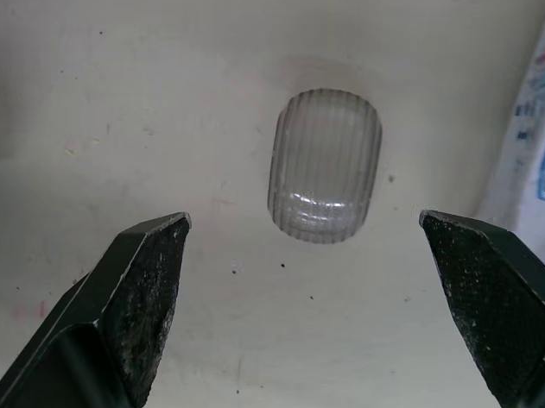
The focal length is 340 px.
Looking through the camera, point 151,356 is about seven centimetres away.
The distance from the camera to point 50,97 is sixteen centimetres.
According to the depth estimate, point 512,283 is six centimetres from the camera.
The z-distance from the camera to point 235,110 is fifteen centimetres.
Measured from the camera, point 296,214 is fifteen centimetres away.
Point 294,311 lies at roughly seventeen centimetres from the camera.
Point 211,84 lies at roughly fifteen centimetres from the camera.
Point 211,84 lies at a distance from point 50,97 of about eight centimetres.
